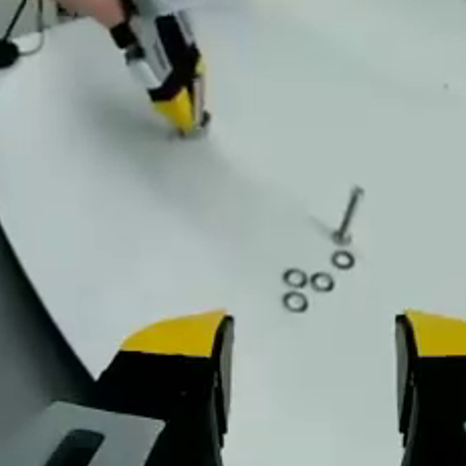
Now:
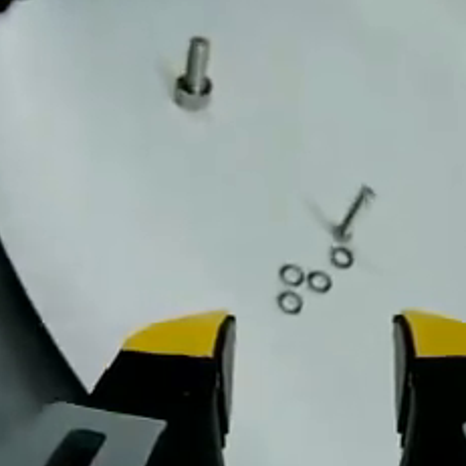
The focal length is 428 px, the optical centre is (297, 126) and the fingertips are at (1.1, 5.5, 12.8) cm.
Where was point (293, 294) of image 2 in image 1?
[298, 294]
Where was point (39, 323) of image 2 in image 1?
[58, 338]
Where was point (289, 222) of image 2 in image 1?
[289, 231]
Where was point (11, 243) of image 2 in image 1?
[30, 270]
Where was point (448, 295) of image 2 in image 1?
[450, 292]
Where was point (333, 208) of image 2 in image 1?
[332, 216]
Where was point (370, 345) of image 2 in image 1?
[372, 342]
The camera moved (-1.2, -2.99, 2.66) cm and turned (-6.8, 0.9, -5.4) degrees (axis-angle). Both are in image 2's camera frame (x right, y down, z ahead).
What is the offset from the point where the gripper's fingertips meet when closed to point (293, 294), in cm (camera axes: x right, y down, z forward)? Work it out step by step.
Match in image 1: (298, 294)
Lens distortion: small
Without the rotation = (298, 294) rotated by (6.8, -0.9, 5.4) degrees = (278, 237)
Disparity in y = 237 - 294 = -57 px
Pixels from centre = 237 - 126 = 111 px
Depth = (focal length * move down - pixels from centre * move ahead) / disparity = (428 * (-2.99) - 111 * 2.66) / (-57) = (-1279.72 - 295.26) / (-57) = -1574.98 / (-57) = 27.6 cm
Right of the camera ≈ -0.3 cm
Down from the camera ≈ 11.5 cm
From the fingertips = (right, down, depth) - fingertips = (-0.3, 11.5, 27.6) - (1.1, 5.5, 12.8) = (-1.4, 6.0, 14.8) cm
Is that point where the fingertips would close? no
